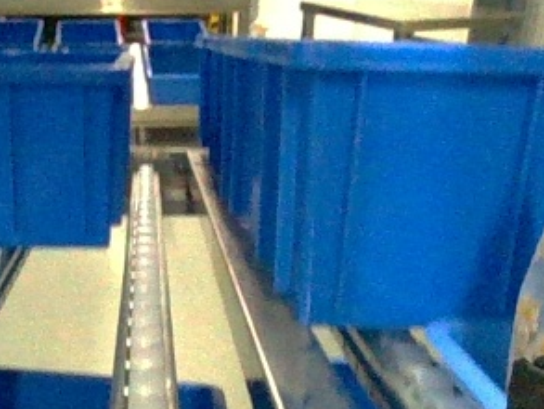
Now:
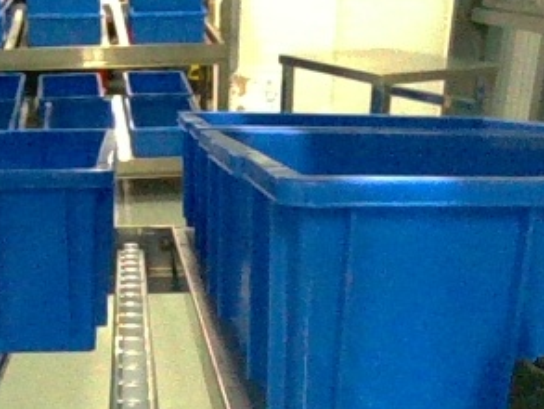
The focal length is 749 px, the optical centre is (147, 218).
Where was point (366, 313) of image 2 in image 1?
[373, 178]
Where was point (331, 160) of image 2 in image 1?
hidden
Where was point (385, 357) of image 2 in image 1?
[390, 224]
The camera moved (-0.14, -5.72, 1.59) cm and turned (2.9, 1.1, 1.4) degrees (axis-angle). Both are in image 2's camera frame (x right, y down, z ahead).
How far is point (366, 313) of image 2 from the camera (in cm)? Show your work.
Same point in image 1: (373, 178)
Lens distortion: small
Without the rotation = (373, 178) rotated by (-2.9, -1.1, -1.4) degrees = (356, 211)
Disparity in y = 211 - 313 = -102 px
Pixels from centre = 211 - 218 = -7 px
Depth = (focal length × move down - pixels from centre × move ahead) / disparity = (749 × (-5.72) - (-7) × 1.59) / (-102) = (-4284.28 - (-11.13)) / (-102) = -4273.15 / (-102) = 41.9 cm
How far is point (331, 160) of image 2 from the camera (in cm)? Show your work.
Same point in image 1: hidden, so can't triangulate
Depth ≈ 74.9 cm
